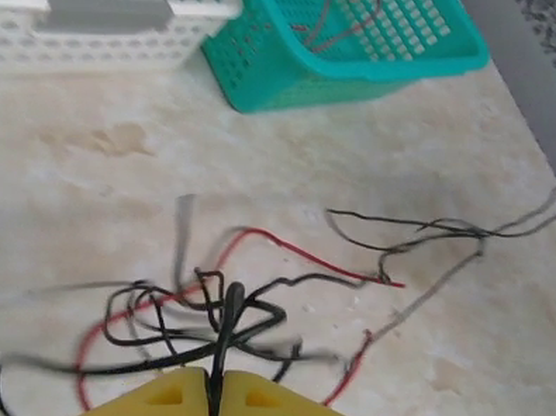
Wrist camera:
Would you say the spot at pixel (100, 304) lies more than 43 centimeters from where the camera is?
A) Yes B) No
B
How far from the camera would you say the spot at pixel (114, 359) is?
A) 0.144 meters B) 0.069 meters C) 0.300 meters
C
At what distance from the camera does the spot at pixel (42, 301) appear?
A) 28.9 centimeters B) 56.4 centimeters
A
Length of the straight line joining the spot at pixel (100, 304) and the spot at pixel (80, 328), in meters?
0.018 meters.
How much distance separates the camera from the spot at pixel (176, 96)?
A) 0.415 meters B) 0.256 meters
A
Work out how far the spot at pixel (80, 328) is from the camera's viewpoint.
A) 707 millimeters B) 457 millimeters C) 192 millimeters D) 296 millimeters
D
